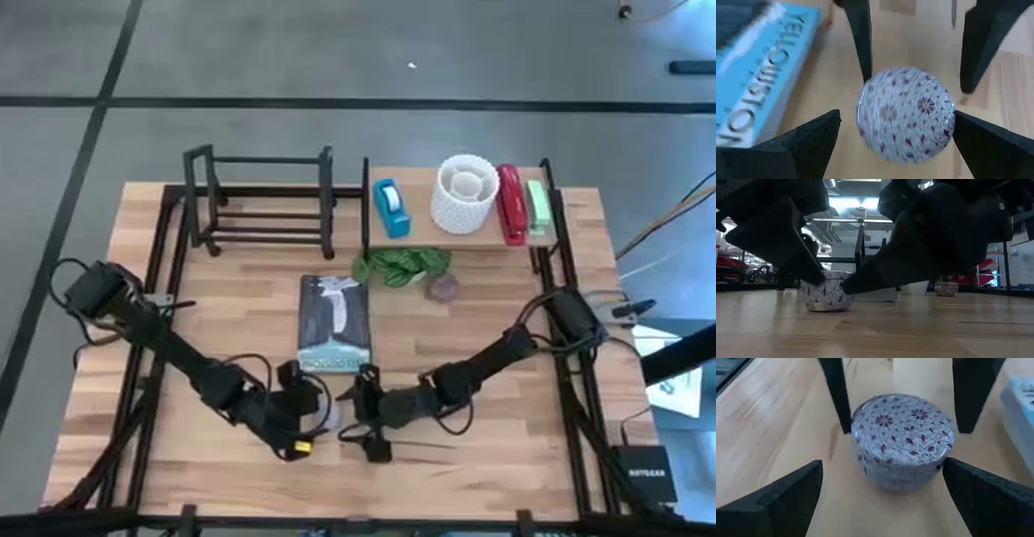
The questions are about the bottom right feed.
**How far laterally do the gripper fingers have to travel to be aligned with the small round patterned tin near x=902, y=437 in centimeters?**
0.8 cm to the right

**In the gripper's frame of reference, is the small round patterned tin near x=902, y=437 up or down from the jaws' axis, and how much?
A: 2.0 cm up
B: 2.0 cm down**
A

